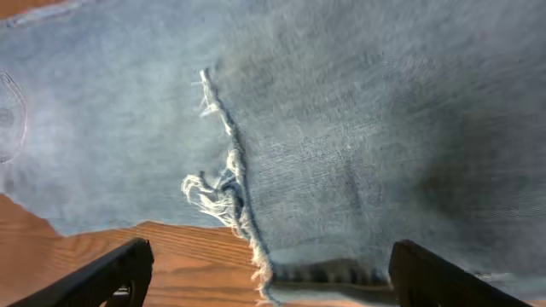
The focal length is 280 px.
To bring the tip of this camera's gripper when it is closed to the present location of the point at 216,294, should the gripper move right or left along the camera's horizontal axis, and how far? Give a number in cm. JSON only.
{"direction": "left", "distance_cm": 4.6}

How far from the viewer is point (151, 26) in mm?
238

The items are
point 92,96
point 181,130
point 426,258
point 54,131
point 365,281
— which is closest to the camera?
point 426,258

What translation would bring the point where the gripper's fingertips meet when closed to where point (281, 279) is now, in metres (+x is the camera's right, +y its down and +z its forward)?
(0.008, 0.050, 0.090)

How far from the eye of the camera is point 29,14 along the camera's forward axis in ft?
1.105

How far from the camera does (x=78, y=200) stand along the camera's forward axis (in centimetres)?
32.3

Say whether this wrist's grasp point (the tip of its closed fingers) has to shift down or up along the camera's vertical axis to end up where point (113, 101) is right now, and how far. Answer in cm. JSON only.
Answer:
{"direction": "up", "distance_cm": 8.5}

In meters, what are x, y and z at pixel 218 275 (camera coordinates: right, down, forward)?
(-0.043, 0.103, 0.229)

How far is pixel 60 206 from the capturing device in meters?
0.343

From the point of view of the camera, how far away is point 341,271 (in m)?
0.166

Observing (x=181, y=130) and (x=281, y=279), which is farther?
(x=181, y=130)

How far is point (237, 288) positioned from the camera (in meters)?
0.221

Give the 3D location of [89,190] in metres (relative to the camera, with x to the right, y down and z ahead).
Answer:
(-0.204, 0.043, 0.309)

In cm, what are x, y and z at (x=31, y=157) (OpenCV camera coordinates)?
(-32.5, 0.7, 37.2)

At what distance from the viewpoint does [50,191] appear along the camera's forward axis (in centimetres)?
35.4

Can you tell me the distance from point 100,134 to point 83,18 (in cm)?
12.1

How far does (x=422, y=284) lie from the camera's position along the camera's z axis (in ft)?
0.248

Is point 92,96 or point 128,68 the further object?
point 92,96

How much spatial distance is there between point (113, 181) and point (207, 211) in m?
0.134

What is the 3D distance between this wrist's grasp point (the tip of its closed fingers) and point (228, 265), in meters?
0.144

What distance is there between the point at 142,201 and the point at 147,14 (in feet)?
0.558

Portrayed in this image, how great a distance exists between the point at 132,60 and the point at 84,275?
23.6 cm

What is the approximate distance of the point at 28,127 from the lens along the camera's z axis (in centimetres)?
36.7

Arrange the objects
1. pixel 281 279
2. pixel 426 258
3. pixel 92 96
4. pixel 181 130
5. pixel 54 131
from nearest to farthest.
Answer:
pixel 426 258 < pixel 281 279 < pixel 181 130 < pixel 92 96 < pixel 54 131

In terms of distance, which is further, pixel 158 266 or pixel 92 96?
pixel 92 96

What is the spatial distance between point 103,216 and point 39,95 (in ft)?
0.604

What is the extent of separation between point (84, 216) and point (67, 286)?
0.311 m
